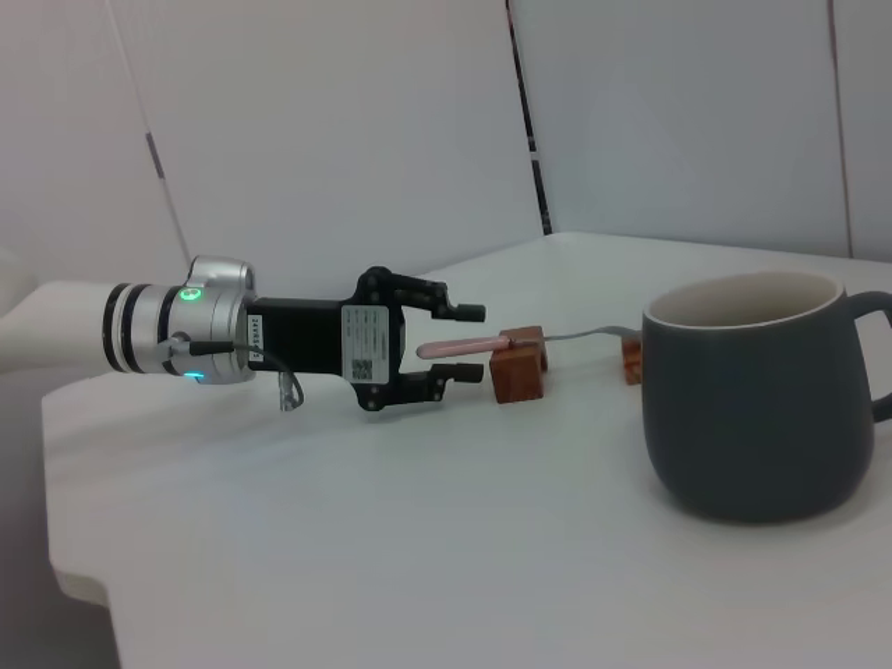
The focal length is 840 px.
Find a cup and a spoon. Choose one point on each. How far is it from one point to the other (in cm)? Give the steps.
Cup: at (753, 399), depth ≈ 32.7 cm
Spoon: at (482, 343), depth ≈ 53.8 cm
Offset across the image ≈ 9.9 cm
Depth offset = 53.8 − 32.7 = 21.1 cm
Total distance = √(offset across the image² + depth offset²) = √(9.9² + 21.1²) = 23.3 cm
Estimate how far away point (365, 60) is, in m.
0.884
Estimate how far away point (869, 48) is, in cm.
61.1
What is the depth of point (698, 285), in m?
0.388
